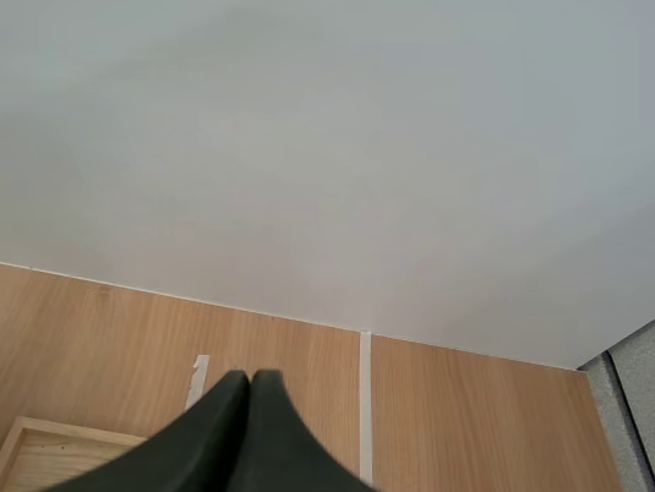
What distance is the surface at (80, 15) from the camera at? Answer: Close to 264 mm.
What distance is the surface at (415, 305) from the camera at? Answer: Close to 473 mm.
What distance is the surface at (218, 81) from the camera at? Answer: Close to 293 mm.
